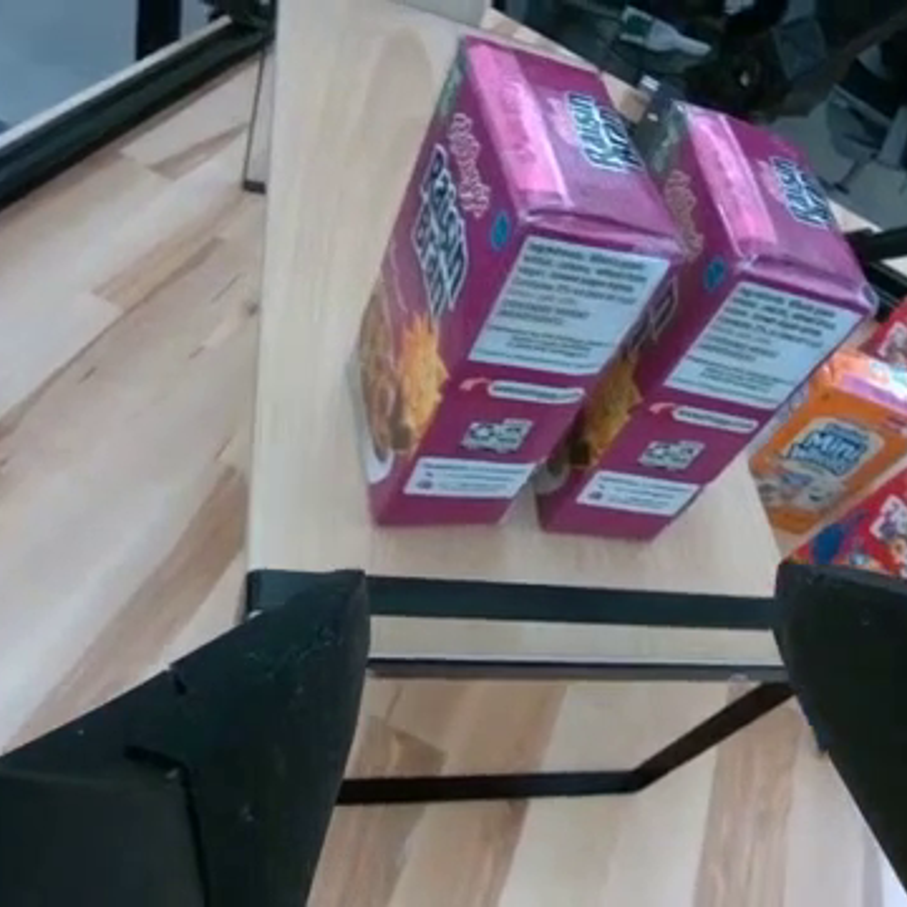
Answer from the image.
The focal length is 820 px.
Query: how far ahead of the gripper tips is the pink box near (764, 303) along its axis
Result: 10.3 centimetres.
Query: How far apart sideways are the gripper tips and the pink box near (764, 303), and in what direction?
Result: Right by 5.6 centimetres.
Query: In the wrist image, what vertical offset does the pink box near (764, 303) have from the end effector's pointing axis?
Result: Up by 2.4 centimetres.
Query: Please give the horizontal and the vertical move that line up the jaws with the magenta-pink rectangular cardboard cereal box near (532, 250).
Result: Left by 0.2 centimetres and up by 3.8 centimetres.
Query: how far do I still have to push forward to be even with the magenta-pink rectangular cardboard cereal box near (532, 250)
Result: 8.4 centimetres.
